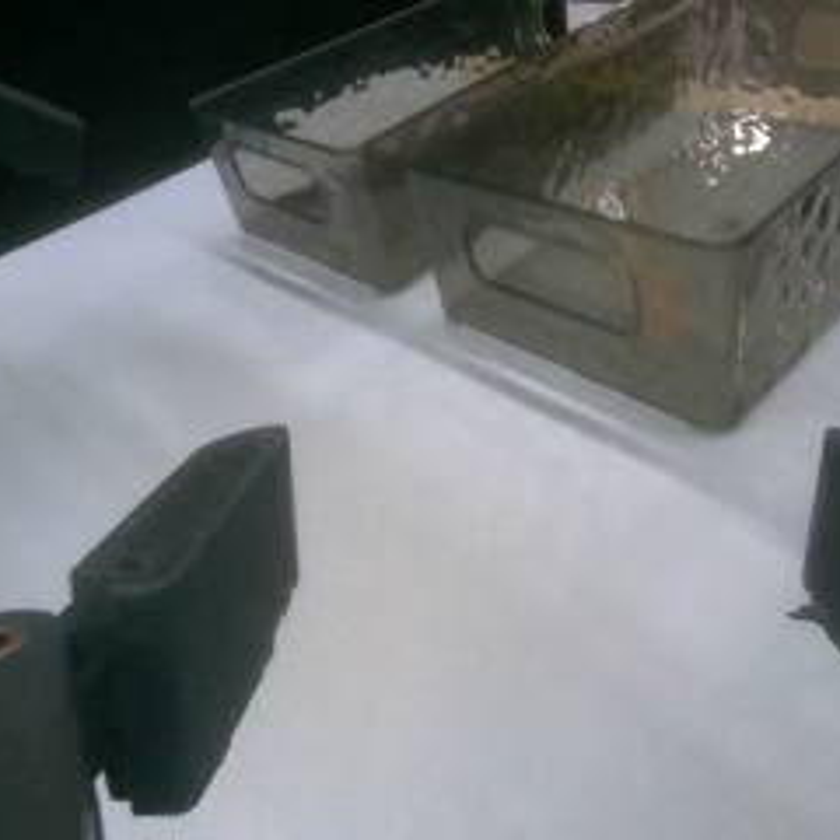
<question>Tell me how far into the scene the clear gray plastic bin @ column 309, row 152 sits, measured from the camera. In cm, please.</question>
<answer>34.5 centimeters</answer>
